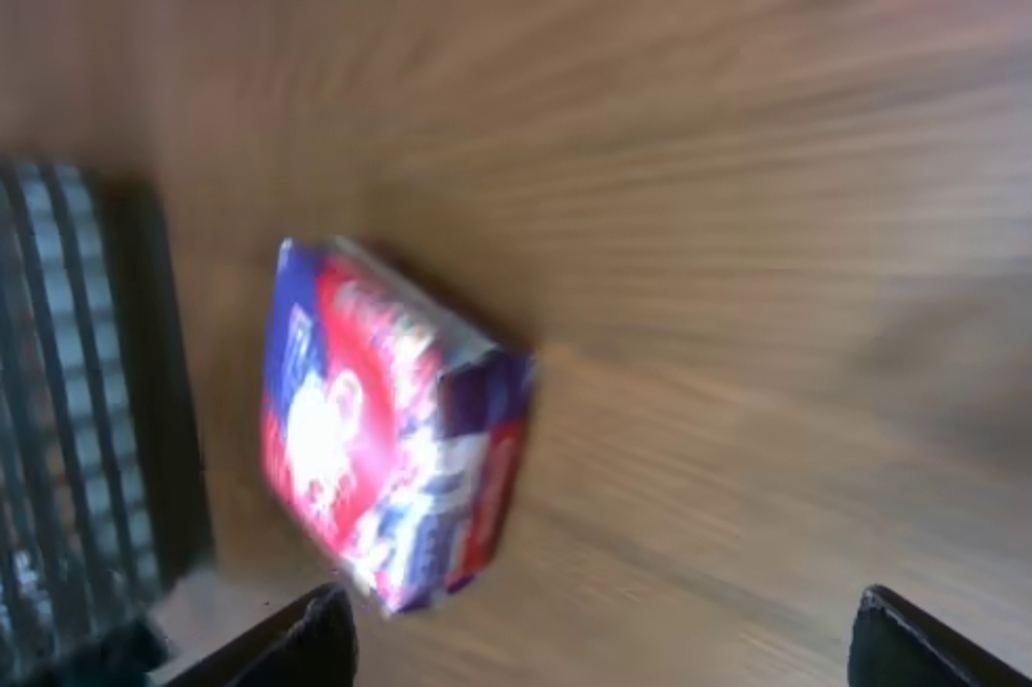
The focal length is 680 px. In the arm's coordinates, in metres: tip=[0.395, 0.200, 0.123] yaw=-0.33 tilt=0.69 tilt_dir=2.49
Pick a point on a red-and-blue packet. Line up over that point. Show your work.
Red-and-blue packet: at (398, 389)
Spot straight below the gripper: (883, 415)
Offset right in the image ~ -0.159 m
Offset up in the image ~ -0.007 m (measured in the arm's xy plane; from this camera angle, the point appears above the landing spot)
Image right, in the arm's axes = (cos(yaw), sin(yaw)) = (cos(-0.33), sin(-0.33)) = (0.946, -0.324)
Image up, in the arm's axes = (-sin(yaw), cos(yaw)) = (0.324, 0.946)
Move = offset right * image right + offset up * image up = -0.159 * (0.946, -0.324) + (-0.007) * (0.324, 0.946) = (-0.153, 0.045) m
Target = tip + move = (0.395, 0.200) + (-0.153, 0.045) = (0.242, 0.245) m
Length of the move = sqrt((-0.153)**2 + 0.045**2) = 0.159 m
Already lined up (within 0.02 m)? 0.159 >= 0.02, so no
